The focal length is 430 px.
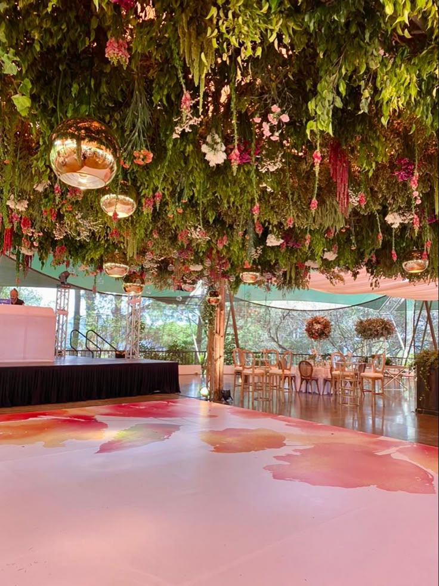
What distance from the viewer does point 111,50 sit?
7.41 ft

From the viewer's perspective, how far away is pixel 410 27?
232cm

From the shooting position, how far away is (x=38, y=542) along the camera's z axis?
2.64 metres

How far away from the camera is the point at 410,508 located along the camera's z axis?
323 centimetres

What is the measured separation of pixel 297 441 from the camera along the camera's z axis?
5469mm

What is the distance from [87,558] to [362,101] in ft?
10.0

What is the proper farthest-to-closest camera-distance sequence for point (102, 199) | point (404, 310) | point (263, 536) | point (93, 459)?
point (404, 310) → point (93, 459) → point (102, 199) → point (263, 536)

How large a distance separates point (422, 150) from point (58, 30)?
3.01 metres

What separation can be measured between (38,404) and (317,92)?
747 centimetres

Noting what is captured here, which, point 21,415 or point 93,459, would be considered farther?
point 21,415

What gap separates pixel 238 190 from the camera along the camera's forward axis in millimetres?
4281

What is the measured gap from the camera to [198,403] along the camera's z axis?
872 cm

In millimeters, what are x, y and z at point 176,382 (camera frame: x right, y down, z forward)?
(-1039, 2171, 10500)

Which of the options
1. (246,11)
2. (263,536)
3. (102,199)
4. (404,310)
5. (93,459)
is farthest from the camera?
(404,310)

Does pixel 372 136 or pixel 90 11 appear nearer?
pixel 90 11

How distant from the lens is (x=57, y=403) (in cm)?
840

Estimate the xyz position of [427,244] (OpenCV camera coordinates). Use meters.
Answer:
(2.46, -0.57, 5.09)

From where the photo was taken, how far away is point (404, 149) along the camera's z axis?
12.3 feet

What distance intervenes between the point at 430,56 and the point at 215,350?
25.5 feet

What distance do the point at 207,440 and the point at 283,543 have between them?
2.80 m

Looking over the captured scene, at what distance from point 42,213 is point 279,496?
4.52 meters

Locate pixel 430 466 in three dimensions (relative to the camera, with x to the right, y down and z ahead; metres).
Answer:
(0.26, 0.22, 0.53)

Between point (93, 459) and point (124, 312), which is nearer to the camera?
point (93, 459)
